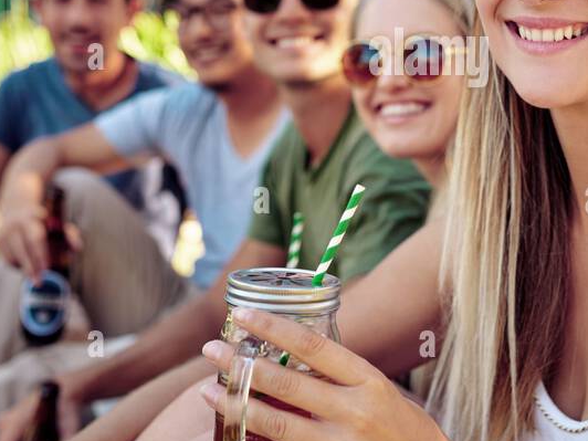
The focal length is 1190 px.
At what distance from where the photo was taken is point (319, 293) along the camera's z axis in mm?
1691

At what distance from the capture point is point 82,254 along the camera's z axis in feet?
13.9

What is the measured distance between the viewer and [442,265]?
2356 mm

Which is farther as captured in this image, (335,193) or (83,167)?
(83,167)

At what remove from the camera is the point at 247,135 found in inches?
171

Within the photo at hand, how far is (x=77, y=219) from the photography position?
4184 mm

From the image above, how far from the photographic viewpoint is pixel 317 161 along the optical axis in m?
3.45

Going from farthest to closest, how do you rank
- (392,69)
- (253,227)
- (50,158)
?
(50,158) > (253,227) > (392,69)

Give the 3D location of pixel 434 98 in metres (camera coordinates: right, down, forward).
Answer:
(0.34, -0.30, 2.89)

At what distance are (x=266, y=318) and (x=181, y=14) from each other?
308 cm

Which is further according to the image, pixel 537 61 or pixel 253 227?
pixel 253 227

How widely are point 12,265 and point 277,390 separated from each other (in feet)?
8.48

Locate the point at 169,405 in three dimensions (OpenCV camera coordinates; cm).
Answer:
(-27, 40, 271)

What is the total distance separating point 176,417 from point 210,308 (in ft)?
3.10

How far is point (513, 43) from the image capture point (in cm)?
202

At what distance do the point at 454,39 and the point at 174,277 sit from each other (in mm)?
1927

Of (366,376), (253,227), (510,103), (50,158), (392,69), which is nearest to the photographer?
(366,376)

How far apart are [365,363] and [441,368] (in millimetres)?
780

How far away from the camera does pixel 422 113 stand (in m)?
2.92

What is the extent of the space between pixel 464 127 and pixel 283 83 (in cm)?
137

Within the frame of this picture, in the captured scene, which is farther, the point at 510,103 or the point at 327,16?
the point at 327,16

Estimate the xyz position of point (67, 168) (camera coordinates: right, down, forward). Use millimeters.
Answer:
(-819, -194, 4477)

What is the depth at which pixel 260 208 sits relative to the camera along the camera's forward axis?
357cm
